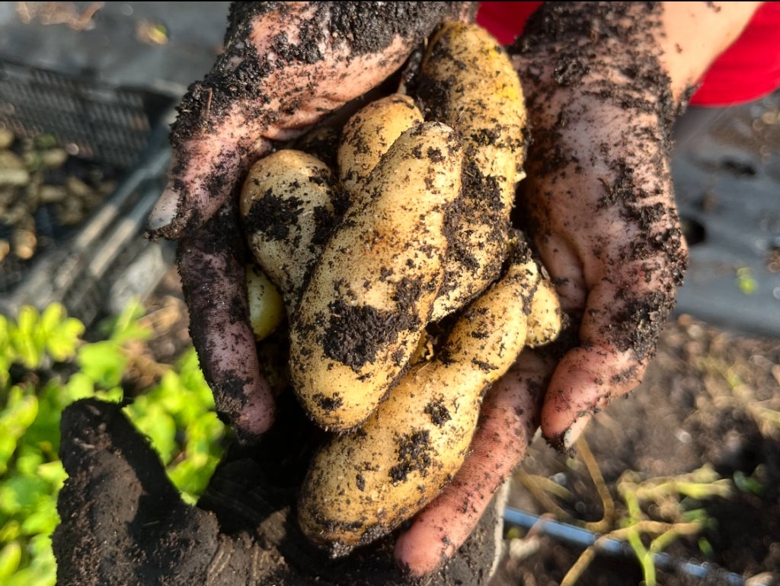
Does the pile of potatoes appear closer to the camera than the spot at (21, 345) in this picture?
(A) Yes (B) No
(A)
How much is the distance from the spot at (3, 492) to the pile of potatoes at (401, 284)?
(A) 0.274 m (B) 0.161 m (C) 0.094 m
(B)
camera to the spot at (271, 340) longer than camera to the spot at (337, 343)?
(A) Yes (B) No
(A)
